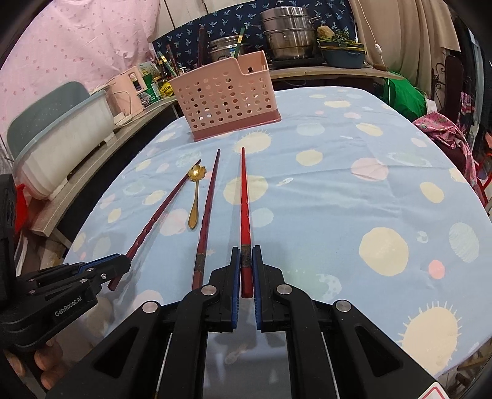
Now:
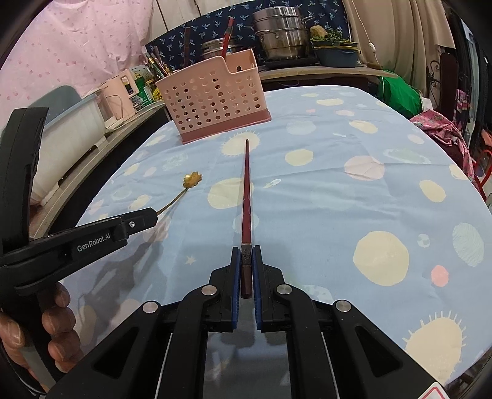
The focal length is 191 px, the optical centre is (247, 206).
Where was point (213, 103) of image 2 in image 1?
[225, 103]
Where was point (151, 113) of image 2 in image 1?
[160, 109]
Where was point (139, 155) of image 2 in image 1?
[150, 151]
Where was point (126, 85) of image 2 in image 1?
[134, 81]
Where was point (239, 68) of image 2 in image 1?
[250, 69]
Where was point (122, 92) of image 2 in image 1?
[130, 89]
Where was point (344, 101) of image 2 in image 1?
[351, 104]
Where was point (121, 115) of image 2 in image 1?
[130, 111]
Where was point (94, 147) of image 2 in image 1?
[103, 143]
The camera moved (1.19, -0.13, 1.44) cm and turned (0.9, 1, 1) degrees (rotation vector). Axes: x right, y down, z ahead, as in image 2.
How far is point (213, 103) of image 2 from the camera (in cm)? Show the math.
In image 1: (225, 103)
Lens distortion: too large to triangulate
Depth by eye: about 30.4 cm
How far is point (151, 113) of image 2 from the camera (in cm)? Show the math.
In image 1: (160, 109)
Lens distortion: too large to triangulate
Depth by eye: about 58.8 cm
